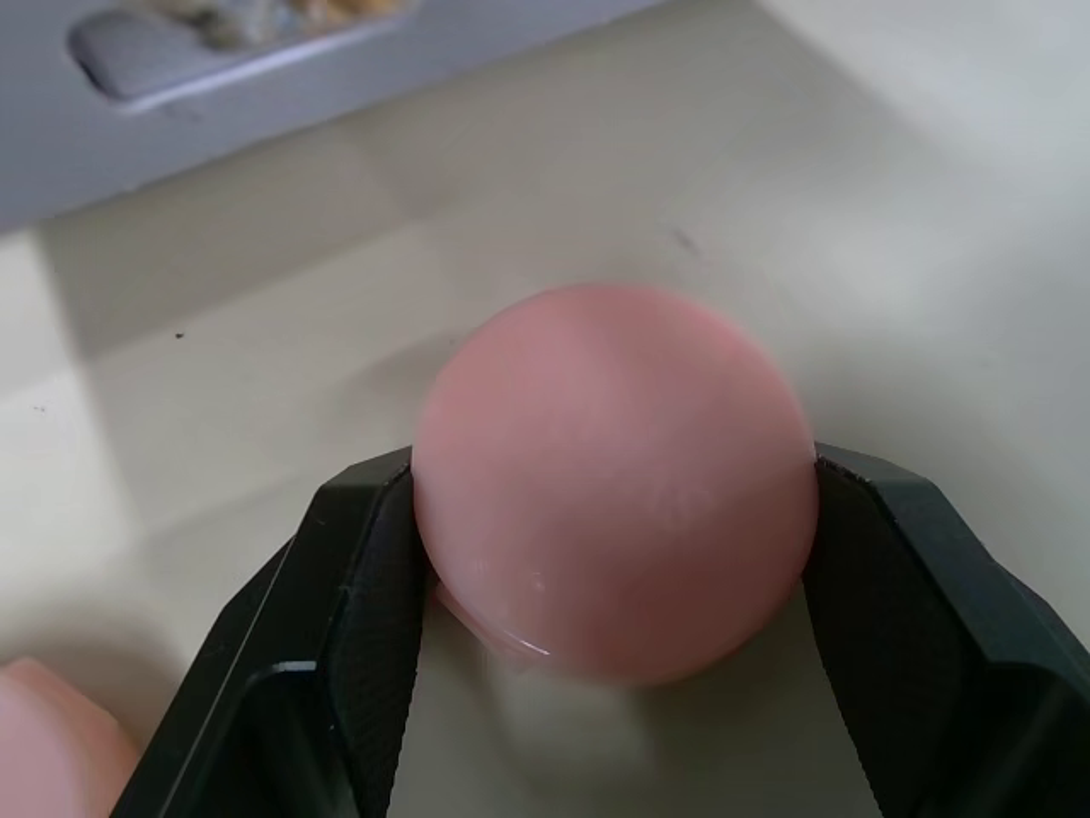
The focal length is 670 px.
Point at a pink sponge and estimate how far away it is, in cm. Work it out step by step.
Location: (615, 450)
Opposite edges: (417, 435), (813, 529)
Size in the image = sqrt((813 - 417)**2 + (529 - 435)**2) = 407 px
Real size ~ 5.4 cm
Depth = focal length * real size / size in the image = 670 * 5.4 / 407 = 8.9 cm
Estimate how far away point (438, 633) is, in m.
0.086
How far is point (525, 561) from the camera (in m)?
0.082
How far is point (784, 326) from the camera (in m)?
0.119
